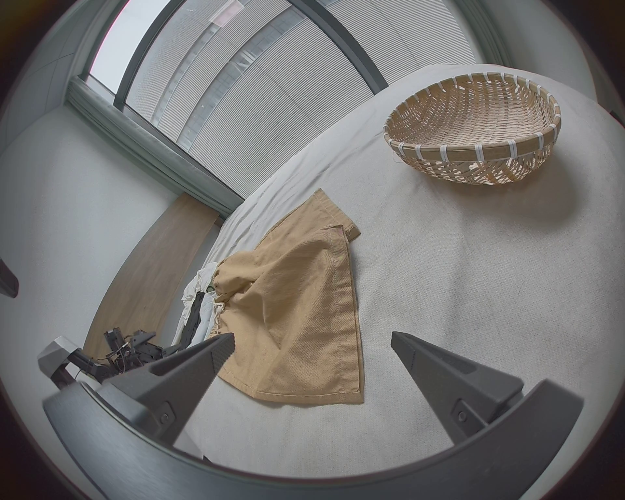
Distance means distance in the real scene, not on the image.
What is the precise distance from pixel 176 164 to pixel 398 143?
5.008ft

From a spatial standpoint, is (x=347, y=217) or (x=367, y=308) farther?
(x=347, y=217)

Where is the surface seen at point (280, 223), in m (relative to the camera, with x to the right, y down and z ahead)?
(-0.093, -0.082, 0.493)

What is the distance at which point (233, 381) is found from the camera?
0.257m

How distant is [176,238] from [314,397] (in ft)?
4.429

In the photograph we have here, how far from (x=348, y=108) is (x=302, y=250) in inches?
47.58

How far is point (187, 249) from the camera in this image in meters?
1.059

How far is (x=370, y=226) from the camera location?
25.0 cm

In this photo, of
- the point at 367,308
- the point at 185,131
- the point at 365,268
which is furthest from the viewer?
the point at 185,131

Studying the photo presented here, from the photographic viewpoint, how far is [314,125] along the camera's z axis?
1.016 m

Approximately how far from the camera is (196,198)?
1.255 m

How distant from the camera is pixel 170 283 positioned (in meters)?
0.869

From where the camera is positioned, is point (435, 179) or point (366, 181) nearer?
point (435, 179)

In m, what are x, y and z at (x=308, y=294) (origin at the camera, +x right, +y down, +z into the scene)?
(-0.005, 0.059, 0.227)

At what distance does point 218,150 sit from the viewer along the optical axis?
1.121 metres

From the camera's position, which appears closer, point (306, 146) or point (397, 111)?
point (397, 111)

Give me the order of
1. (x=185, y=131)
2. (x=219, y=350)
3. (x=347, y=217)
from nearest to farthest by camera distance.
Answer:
(x=219, y=350), (x=347, y=217), (x=185, y=131)

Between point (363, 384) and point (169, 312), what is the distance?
3.813 feet

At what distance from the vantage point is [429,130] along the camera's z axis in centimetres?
24.0

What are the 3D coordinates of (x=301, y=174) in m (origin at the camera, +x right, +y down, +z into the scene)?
(-0.040, -0.304, 0.639)

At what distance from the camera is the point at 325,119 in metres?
0.982

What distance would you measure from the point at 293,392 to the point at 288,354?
0.163 feet

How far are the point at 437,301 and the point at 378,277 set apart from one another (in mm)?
74
